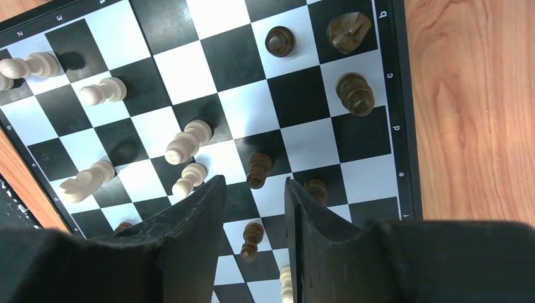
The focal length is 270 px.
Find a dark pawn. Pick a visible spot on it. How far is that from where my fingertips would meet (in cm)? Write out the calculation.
Where the fingertips would meet: at (254, 182), depth: about 14.9 cm
Dark pawn: at (253, 231), depth: about 19.7 cm
Ahead = object depth - fingertip depth = 19.7 - 14.9 = 4.8 cm
Right of the fingertips: about -0.2 cm
Down from the fingertips: about 4.2 cm
Distance = sqrt(ahead^2 + right^2 + down^2) = sqrt(4.8^2 + (-0.2)^2 + 4.2^2) = 6.4 cm
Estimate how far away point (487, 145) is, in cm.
17.3
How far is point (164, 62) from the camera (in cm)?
16.4
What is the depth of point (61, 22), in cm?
16.3
